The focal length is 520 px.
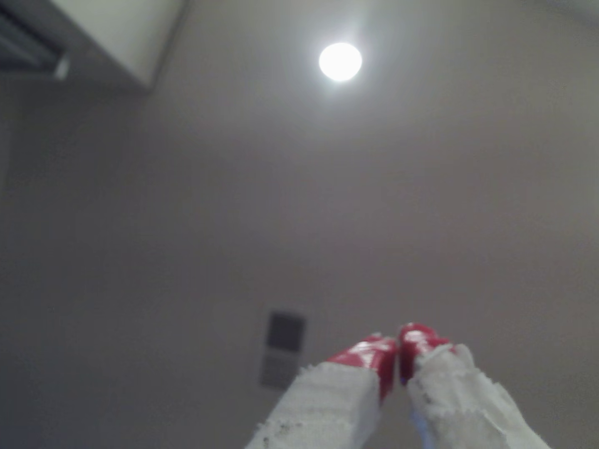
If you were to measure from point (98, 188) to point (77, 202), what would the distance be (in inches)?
4.60

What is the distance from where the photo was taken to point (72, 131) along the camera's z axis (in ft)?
6.183

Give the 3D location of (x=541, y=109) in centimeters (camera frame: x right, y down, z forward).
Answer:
(92.4, -45.4, 176.3)

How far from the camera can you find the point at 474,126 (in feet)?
5.830

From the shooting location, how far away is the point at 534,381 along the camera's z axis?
1703 mm

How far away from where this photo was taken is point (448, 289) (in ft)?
5.736

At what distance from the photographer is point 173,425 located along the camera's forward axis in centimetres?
178.9

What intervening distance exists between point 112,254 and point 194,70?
2.528ft

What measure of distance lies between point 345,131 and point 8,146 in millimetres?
1487

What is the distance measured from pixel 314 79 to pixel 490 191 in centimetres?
76.4

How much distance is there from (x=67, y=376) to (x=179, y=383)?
0.534 meters

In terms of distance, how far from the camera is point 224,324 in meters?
1.797

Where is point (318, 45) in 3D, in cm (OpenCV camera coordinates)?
(6.0, -67.9, 183.5)

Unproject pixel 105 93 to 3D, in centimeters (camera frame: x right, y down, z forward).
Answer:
(-80.9, -53.7, 188.4)

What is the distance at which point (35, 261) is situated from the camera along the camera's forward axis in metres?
1.860

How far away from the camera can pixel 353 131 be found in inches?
71.04

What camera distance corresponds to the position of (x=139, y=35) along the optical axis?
62.15 inches

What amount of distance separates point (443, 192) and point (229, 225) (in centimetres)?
76.7
